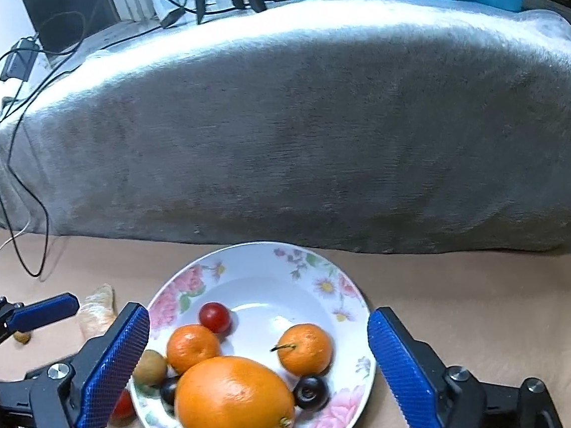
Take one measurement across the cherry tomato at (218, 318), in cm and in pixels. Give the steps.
Real size ≈ 2.6 cm
Edges: (201, 307), (229, 326)
Size in the image = √((229 − 201)² + (326 − 307)²) = 34 px
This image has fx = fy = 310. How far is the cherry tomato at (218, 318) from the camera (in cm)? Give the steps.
Distance = focal length × real size ÷ size in the image = 310 × 2.6 ÷ 34 = 23.7 cm
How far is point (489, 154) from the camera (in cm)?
14.7
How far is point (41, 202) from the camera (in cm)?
34.0
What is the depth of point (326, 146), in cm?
18.5
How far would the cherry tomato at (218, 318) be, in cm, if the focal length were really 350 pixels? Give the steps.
Distance = focal length × real size ÷ size in the image = 350 × 2.6 ÷ 34 = 26.8 cm
